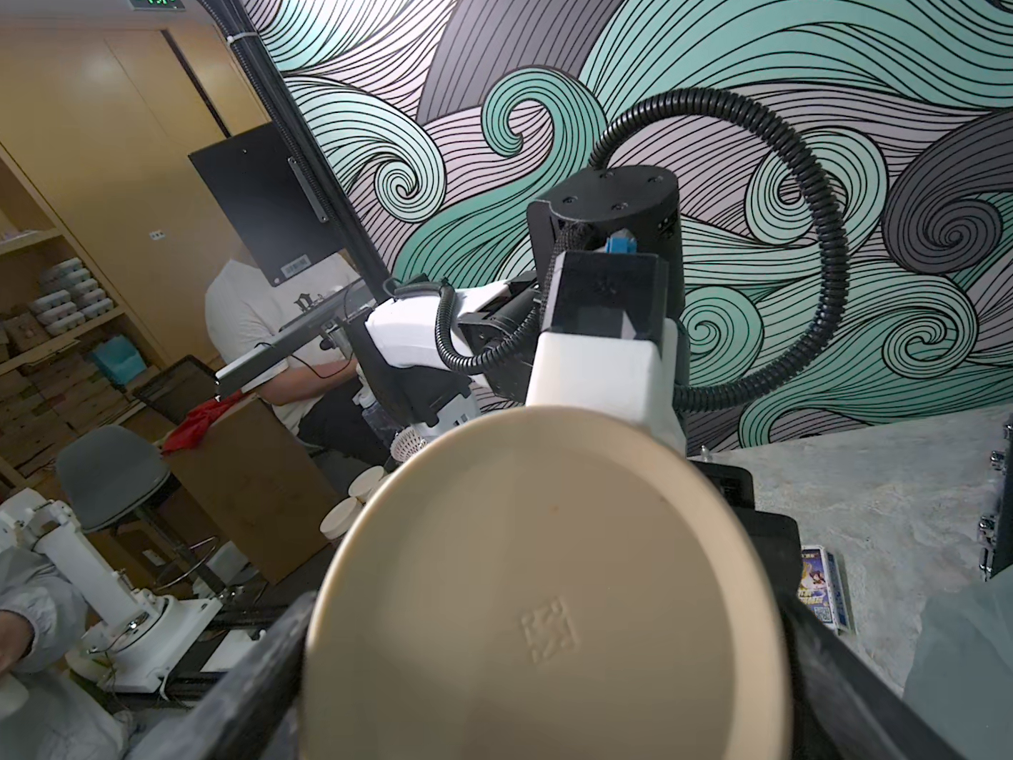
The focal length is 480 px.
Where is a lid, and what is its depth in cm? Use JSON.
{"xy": [544, 628], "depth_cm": 8.2}
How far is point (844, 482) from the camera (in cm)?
66.2
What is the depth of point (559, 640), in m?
0.081
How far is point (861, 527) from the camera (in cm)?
60.0
